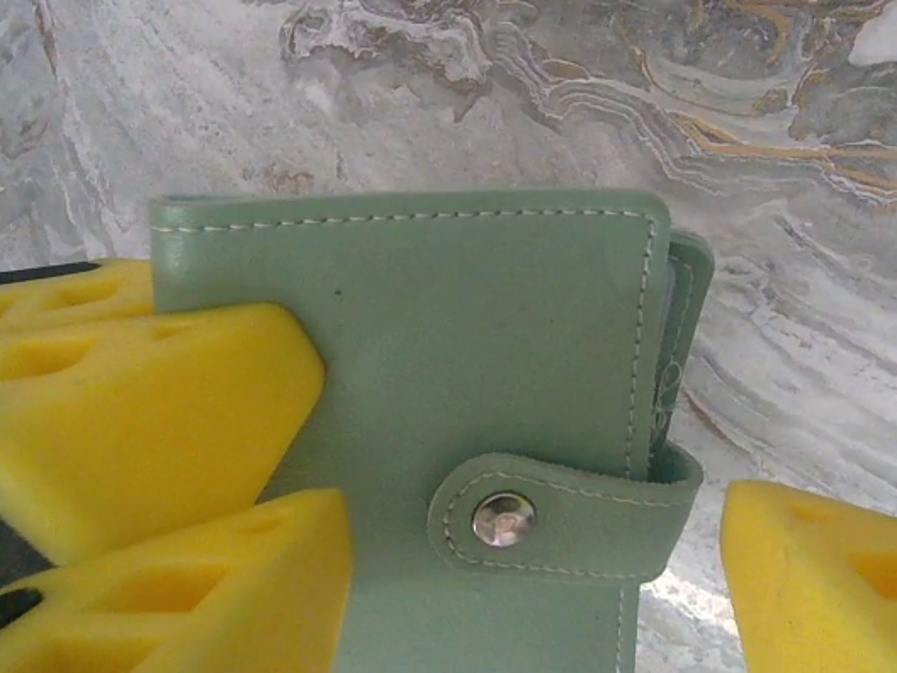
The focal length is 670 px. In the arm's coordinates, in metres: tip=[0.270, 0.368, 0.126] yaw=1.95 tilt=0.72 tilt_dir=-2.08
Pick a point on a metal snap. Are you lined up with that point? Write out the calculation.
Metal snap: pixel (505, 517)
Where the gripper would land, going straight down: (567, 501)
Gap right in the image ~ -0.009 m
Gap up in the image ~ -0.003 m
Image right, in the arm's axes = (cos(yaw), sin(yaw)) = (cos(1.95), sin(1.95)) = (-0.370, 0.929)
Image up, in the arm's axes = (-sin(yaw), cos(yaw)) = (-0.929, -0.370)
Move = gap right * image right + gap up * image up = -0.009 * (-0.370, 0.929) + (-0.003) * (-0.929, -0.370) = (0.006, -0.007) m
New position = tip + move = (0.270, 0.368) + (0.006, -0.007) = (0.276, 0.361) m
Length of the move = sqrt(0.006**2 + (-0.007)**2) = 0.009 m
Lined up (within 0.02 m)? 0.009 < 0.02, so yes
